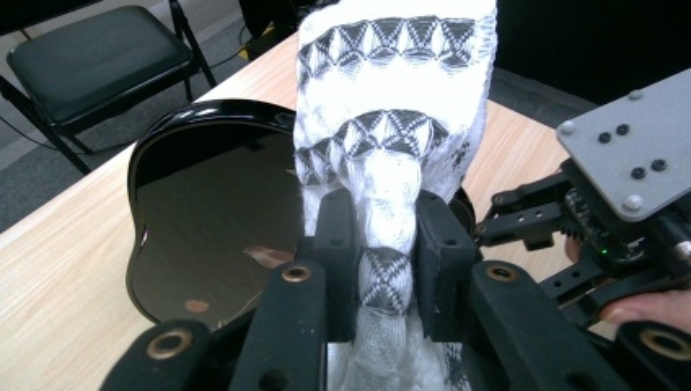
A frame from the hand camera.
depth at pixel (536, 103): 137.4 centimeters
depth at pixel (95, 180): 42.7 centimeters
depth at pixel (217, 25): 169.5 centimeters
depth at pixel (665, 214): 14.9 centimeters
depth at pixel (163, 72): 92.1 centimeters
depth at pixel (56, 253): 37.5 centimeters
